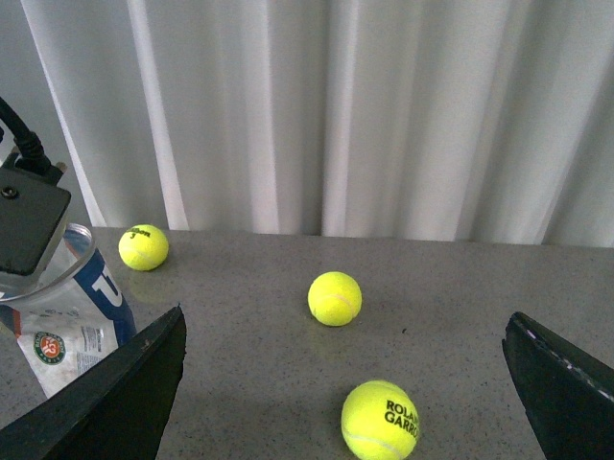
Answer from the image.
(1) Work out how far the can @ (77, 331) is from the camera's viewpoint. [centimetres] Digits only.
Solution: 26.0
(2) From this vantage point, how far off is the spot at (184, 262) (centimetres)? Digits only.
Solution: 61.4
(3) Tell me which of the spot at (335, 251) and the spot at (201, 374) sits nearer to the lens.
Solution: spot at (201, 374)
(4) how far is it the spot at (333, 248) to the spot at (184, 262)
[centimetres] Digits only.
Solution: 24.7
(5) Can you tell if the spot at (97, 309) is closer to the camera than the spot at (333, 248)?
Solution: yes
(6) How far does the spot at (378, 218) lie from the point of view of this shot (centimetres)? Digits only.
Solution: 69.9
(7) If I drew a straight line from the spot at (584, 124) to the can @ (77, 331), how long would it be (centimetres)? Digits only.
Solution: 69.3
